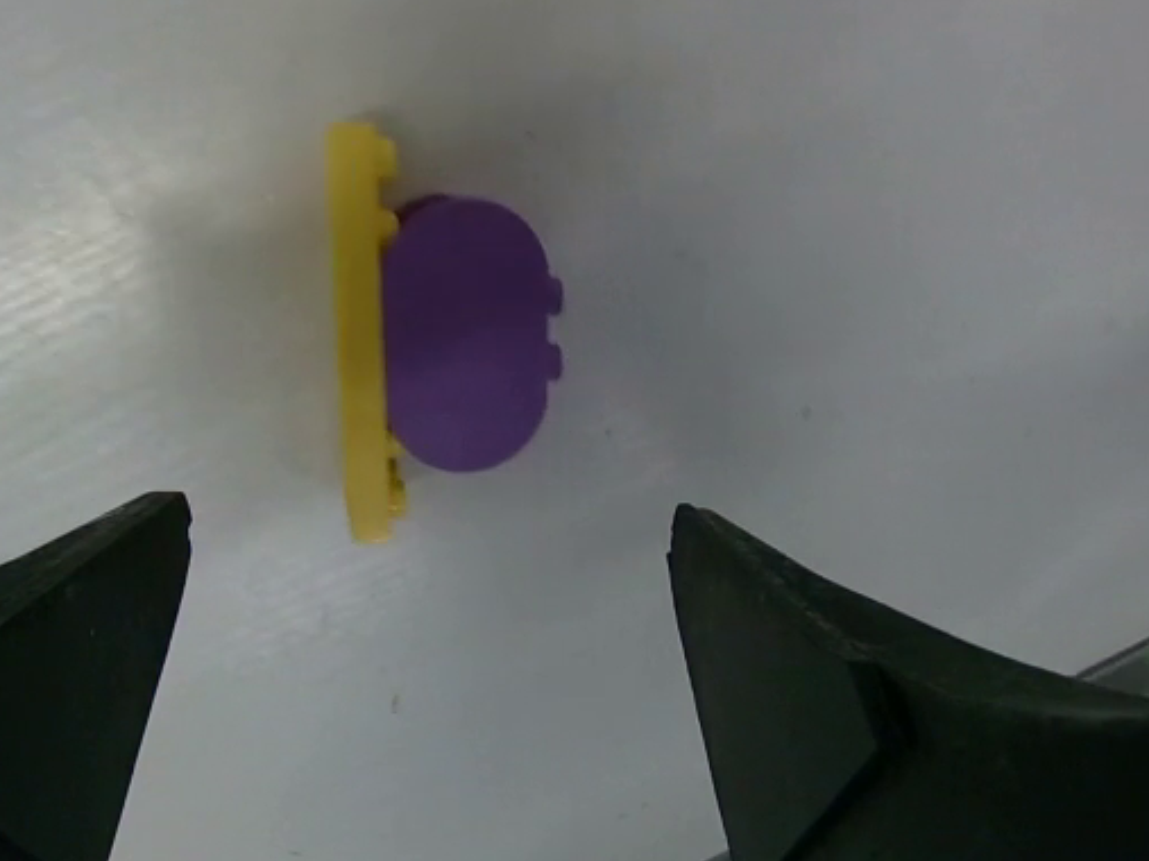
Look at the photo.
[request] If we cropped this photo down to only its left half, would the yellow plate lego near (361, 157) still be in it?
[reply] yes
[request] Rotating the picture 90 degrees counterclockwise, which would sit farther left, the purple round-sided lego near (472, 293) or the yellow plate lego near (361, 157)?
[reply] the yellow plate lego
[request] When handing tools across in bottom-to-top image order, which of the yellow plate lego near (361, 157) or the purple round-sided lego near (472, 293) passes over first?
[reply] the purple round-sided lego
